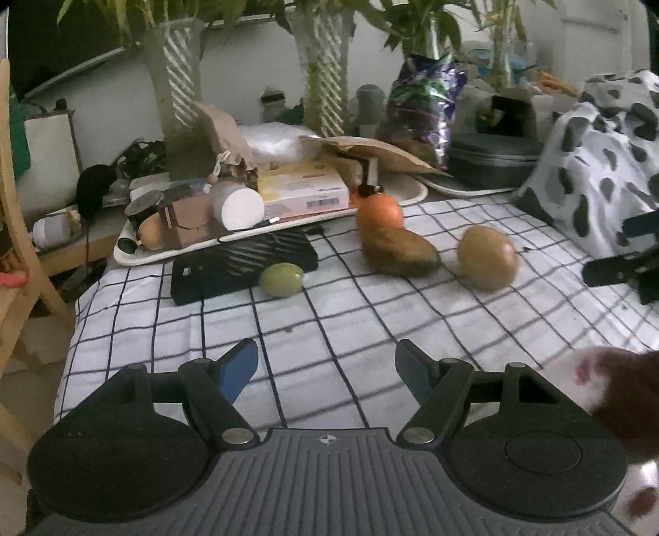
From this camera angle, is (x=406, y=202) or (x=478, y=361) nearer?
(x=478, y=361)

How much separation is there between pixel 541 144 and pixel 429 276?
0.39 metres

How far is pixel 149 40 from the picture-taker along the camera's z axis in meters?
0.29

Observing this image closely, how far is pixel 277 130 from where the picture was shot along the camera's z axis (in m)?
0.44

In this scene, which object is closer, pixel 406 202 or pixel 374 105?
pixel 406 202

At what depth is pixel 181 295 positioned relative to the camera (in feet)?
0.84

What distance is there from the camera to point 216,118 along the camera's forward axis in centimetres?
32.7

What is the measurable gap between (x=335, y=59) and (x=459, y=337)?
421 mm

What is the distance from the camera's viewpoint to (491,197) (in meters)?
0.42

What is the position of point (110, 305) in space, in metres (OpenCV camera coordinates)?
(-0.220, 0.031, 0.253)

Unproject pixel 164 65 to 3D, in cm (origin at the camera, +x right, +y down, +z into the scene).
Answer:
(-23.5, -30.1, 31.9)

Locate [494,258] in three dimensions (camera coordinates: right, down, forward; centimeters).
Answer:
(14.2, -1.4, 23.4)

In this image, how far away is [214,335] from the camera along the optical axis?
229mm

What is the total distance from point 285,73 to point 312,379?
93.3cm

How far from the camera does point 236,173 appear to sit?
35.1cm

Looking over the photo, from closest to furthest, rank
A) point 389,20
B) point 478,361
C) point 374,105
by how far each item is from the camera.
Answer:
point 478,361, point 389,20, point 374,105

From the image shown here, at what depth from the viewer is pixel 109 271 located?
0.975 feet

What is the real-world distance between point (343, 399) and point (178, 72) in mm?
463

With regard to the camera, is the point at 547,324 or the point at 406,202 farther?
the point at 406,202

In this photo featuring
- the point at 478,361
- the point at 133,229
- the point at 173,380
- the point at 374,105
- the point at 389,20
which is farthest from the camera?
the point at 374,105

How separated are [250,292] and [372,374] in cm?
13.3

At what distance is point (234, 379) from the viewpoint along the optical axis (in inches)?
4.12

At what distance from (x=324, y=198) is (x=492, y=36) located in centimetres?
61.4
